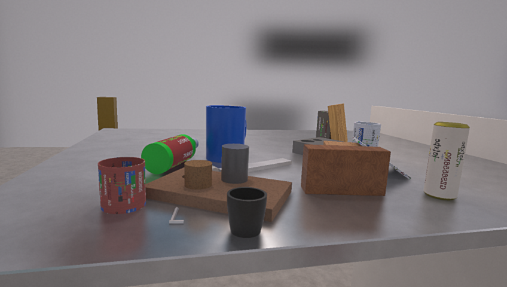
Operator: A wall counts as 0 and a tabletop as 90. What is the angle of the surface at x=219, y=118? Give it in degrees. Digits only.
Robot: 0
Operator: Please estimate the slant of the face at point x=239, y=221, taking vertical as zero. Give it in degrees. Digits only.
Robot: 8
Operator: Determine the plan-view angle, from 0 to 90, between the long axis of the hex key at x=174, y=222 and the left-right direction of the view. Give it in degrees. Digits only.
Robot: 85
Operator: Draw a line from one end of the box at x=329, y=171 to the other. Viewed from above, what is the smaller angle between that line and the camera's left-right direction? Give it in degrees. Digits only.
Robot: 2
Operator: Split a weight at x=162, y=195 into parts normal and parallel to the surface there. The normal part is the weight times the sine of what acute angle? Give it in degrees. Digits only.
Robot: 0
